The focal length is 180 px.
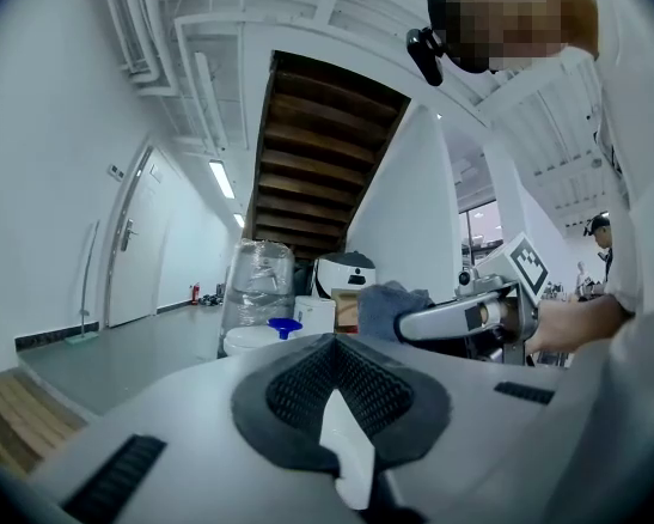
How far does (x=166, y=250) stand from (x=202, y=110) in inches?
79.39

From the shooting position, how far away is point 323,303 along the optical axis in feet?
3.715

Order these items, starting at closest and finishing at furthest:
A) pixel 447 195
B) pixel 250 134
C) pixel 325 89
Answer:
pixel 447 195
pixel 325 89
pixel 250 134

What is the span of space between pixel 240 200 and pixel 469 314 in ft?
15.266

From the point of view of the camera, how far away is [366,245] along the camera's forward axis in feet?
7.016

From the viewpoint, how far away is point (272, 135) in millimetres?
1422

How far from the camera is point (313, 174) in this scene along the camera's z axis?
180.4 cm

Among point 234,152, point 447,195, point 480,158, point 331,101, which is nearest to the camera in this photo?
point 447,195

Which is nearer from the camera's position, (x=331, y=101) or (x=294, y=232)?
(x=331, y=101)

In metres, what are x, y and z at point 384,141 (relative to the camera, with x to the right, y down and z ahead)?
(0.584, -1.221, 1.553)

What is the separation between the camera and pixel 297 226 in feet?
7.680

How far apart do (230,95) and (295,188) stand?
51.61 inches

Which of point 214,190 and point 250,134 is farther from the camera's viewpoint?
point 214,190

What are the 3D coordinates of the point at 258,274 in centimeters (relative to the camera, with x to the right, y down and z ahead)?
(-54.1, 10.4, 139.1)

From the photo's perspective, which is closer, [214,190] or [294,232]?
[294,232]

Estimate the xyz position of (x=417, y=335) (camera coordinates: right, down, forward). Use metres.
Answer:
(0.080, 0.067, 0.146)

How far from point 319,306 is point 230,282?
0.761 meters

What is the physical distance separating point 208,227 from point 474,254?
27.294ft

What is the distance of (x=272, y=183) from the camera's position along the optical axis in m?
1.825

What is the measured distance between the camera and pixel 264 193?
201.0cm

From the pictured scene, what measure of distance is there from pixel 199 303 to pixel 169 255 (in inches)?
64.66

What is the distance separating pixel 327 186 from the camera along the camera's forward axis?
6.576 feet

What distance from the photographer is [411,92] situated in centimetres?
103.3
